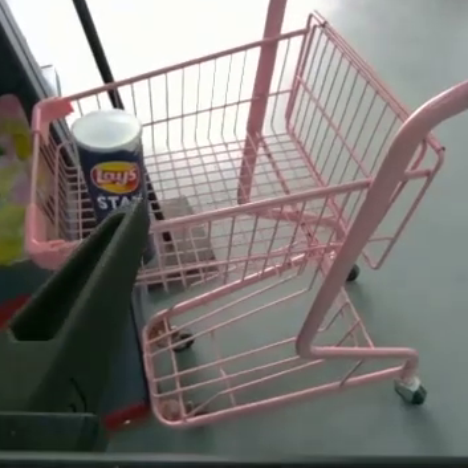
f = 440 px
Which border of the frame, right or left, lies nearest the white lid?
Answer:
left
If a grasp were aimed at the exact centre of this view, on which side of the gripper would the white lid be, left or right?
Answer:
left
